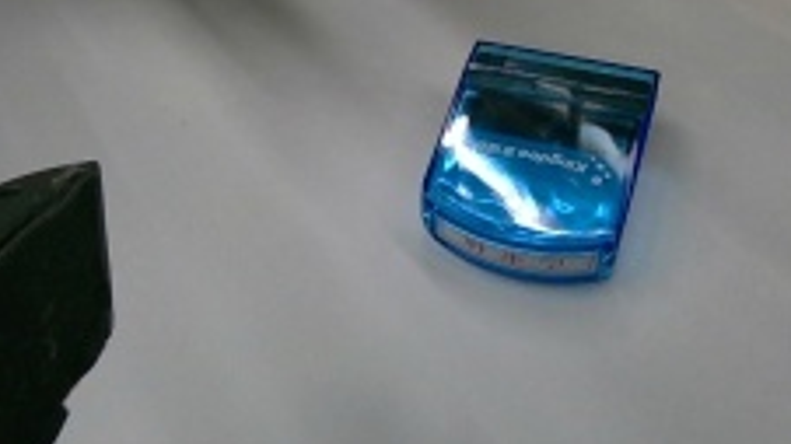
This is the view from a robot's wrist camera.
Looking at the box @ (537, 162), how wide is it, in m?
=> roughly 0.047 meters
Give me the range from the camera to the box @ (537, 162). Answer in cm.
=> Somewhere near 18.0 centimeters.
